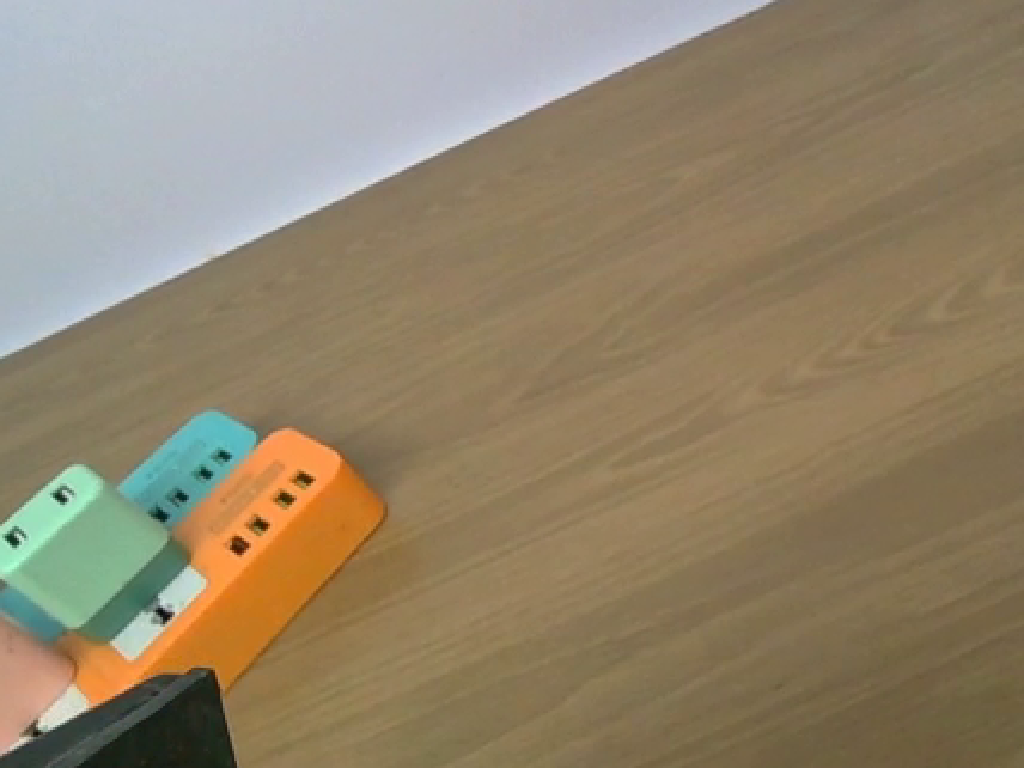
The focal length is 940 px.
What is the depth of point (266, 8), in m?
0.503
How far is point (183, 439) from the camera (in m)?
0.379
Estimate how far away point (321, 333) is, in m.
0.458
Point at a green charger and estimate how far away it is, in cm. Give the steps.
Location: (80, 549)
Edge pixels: (29, 500), (140, 612)
Size in the image = √((140 − 29)² + (612 − 500)²) = 158 px
Real size ≈ 5.0 cm
Distance = focal length × real size ÷ size in the image = 940 × 5.0 ÷ 158 = 29.7 cm
